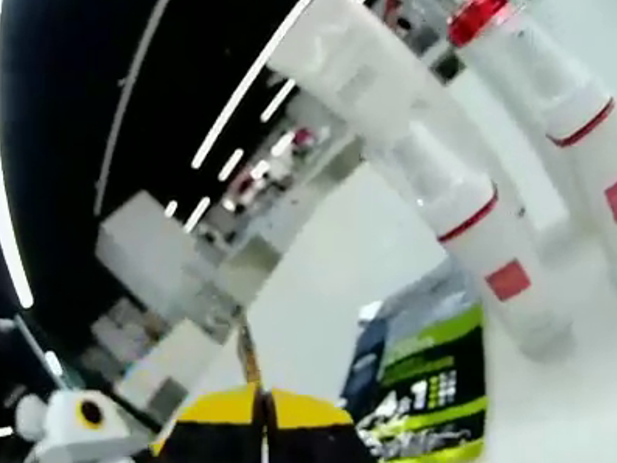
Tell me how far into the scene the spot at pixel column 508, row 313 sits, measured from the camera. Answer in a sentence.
Seen from the camera, the spot at pixel column 508, row 313 lies at a depth of 0.112 m.
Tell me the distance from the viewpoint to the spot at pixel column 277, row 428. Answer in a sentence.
The camera's distance to the spot at pixel column 277, row 428 comes out to 0.079 m.
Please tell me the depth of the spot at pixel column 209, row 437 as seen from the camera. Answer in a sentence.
The camera sees the spot at pixel column 209, row 437 at a depth of 0.071 m.
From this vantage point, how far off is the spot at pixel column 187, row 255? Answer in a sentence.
The z-distance from the camera to the spot at pixel column 187, row 255 is 3.944 m.
